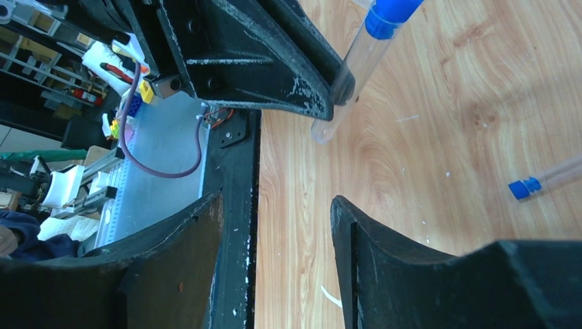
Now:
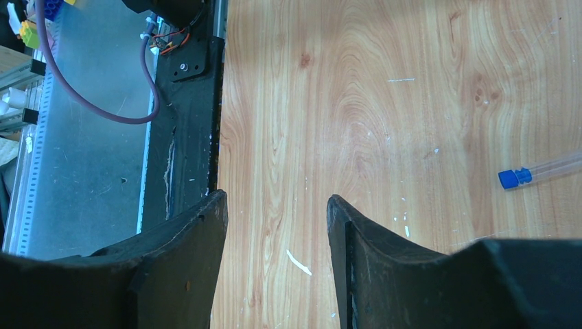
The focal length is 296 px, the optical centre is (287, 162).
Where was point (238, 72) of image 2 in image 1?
[272, 133]
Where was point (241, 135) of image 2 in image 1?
[276, 185]
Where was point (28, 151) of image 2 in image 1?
[106, 222]
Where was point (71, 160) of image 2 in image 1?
[139, 225]
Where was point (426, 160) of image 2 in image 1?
[440, 184]
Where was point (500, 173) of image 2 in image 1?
[510, 185]
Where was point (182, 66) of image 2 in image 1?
[227, 135]
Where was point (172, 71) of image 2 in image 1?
[220, 140]
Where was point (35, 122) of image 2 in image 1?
[114, 197]
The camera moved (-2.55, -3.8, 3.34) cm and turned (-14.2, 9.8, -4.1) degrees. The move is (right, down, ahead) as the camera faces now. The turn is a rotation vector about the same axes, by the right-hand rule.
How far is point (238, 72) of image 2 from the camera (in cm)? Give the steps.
Same point in image 1: (272, 133)
Lens distortion: small
Corrected for the turn = (272, 133) rotated by (14.2, -9.8, 4.1) degrees = (223, 51)
Parallax in y = 51 - 72 = -21 px
Pixels from centre = 51 - 162 = -111 px
Depth = (focal length × move down - pixels from centre × move ahead) / parallax = (296 × (-3.8) - (-111) × 3.34) / (-21) = (-1124.8 - (-370.74)) / (-21) = -754.06 / (-21) = 35.9 cm
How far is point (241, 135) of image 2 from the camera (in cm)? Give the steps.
Same point in image 1: (276, 185)
Lens distortion: small
Corrected for the turn = (276, 185) rotated by (14.2, -9.8, 4.1) degrees = (225, 108)
Parallax in y = 108 - 135 = -27 px
Pixels from centre = 108 - 162 = -54 px
Depth = (focal length × move down - pixels from centre × move ahead) / parallax = (296 × (-3.8) - (-54) × 3.34) / (-27) = (-1124.8 - (-180.36)) / (-27) = -944.44 / (-27) = 35.0 cm
